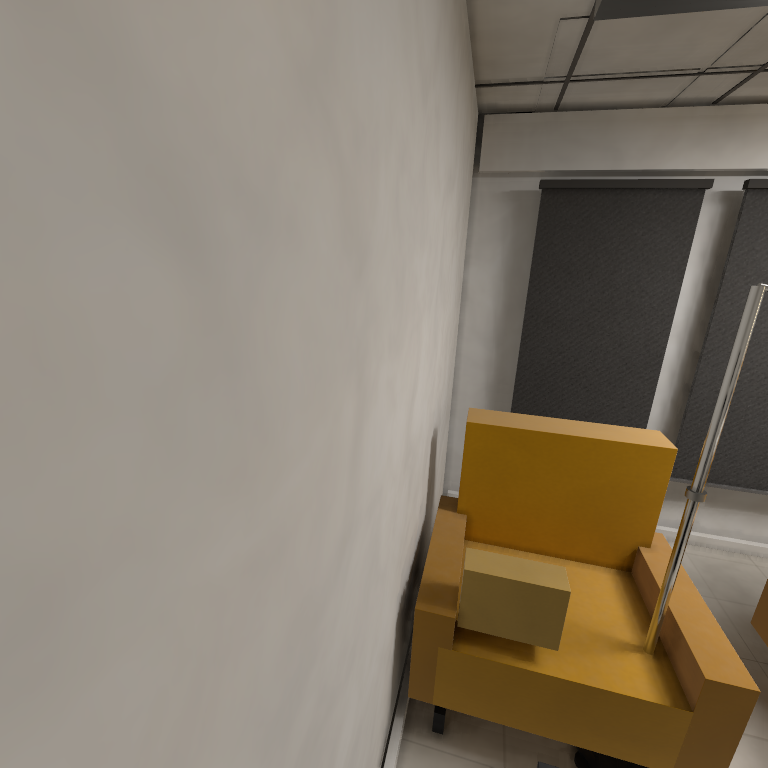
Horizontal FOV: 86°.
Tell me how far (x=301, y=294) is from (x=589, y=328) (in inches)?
112.21

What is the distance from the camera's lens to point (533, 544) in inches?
85.24

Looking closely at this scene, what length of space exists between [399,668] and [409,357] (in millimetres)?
1587

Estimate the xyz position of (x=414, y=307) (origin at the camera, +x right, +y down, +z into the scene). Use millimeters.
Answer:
(94, -236, 1255)

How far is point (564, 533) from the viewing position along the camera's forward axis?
2104mm

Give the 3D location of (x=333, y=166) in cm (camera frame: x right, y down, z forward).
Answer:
(-6.8, -29.1, 54.6)

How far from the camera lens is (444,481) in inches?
144.63

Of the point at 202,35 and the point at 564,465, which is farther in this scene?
the point at 564,465

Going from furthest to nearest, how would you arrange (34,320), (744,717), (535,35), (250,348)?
(535,35) → (744,717) → (250,348) → (34,320)

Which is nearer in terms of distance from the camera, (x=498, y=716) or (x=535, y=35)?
(x=498, y=716)

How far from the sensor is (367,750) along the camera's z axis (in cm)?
132.2

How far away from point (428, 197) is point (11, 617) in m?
1.32

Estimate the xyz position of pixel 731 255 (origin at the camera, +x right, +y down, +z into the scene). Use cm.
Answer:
(217.6, -80.5, 255.2)

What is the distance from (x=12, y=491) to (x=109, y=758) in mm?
223

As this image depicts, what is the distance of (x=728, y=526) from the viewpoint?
10.383 feet

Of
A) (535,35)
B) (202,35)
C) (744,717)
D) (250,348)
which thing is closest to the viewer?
(202,35)

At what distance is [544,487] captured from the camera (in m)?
2.06

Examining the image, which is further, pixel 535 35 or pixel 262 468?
pixel 535 35

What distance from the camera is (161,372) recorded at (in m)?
0.29

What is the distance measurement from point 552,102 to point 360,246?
2655mm

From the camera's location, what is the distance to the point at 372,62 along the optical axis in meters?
0.65

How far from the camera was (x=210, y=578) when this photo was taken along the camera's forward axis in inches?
14.91

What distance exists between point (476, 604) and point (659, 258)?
2450 mm
